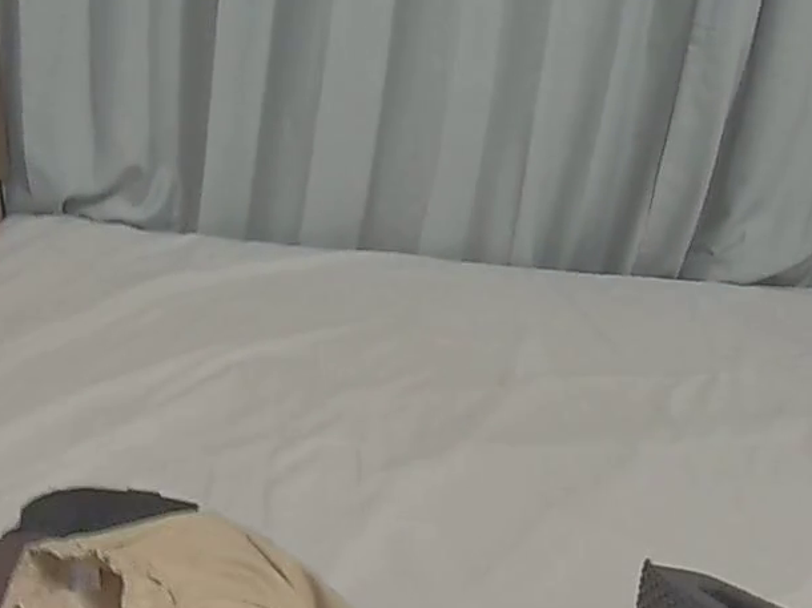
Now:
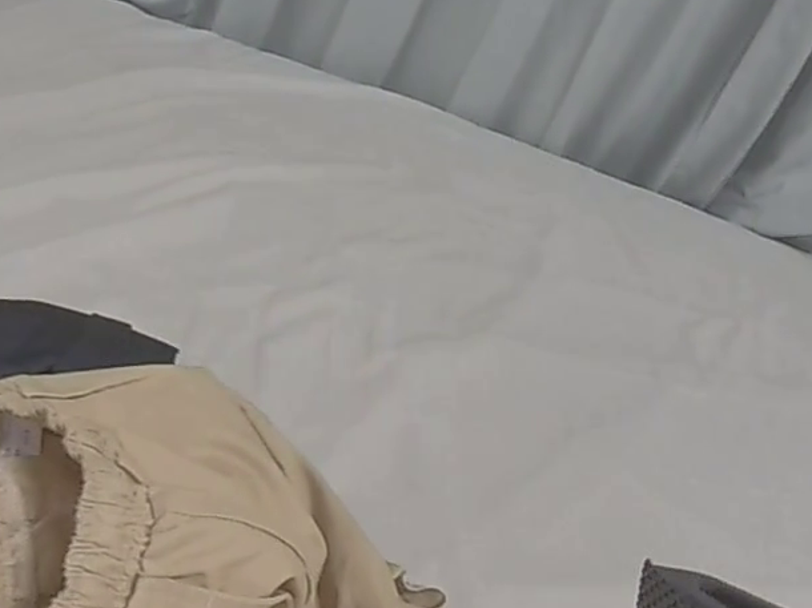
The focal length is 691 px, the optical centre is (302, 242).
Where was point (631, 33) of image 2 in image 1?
[562, 143]
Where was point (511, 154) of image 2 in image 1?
[481, 278]
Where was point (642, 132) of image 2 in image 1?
[601, 224]
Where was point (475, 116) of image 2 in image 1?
[444, 251]
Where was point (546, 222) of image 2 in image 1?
[517, 332]
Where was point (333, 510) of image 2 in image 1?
[330, 600]
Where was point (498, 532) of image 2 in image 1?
[484, 599]
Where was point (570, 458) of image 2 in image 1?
[547, 528]
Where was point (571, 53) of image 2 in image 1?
[514, 175]
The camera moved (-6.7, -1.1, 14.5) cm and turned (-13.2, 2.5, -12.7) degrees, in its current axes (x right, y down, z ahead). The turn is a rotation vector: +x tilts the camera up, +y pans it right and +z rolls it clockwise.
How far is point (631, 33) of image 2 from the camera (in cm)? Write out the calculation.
Match in image 1: (562, 143)
Lens distortion: too large to triangulate
Estimated depth ≈ 121.2 cm
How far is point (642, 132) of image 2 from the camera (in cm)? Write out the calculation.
Match in image 1: (601, 224)
Lens distortion: too large to triangulate
Estimated depth ≈ 133.3 cm
